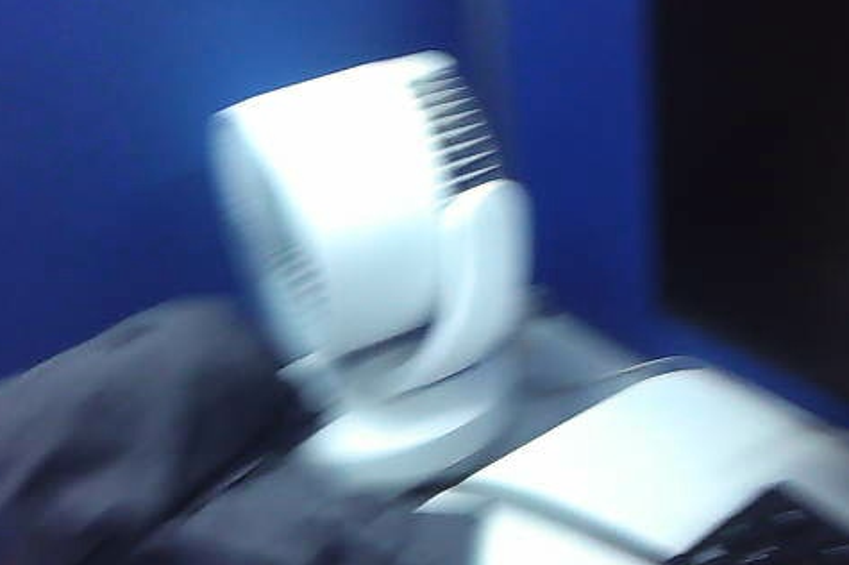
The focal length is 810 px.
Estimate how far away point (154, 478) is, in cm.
48.8
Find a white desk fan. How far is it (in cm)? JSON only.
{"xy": [376, 213], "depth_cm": 52.3}
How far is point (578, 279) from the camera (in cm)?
78.5
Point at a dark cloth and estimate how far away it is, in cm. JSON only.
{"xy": [106, 494], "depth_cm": 47.1}
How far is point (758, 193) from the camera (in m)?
0.361
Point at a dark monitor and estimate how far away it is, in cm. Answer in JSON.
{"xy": [835, 16], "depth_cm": 29.9}
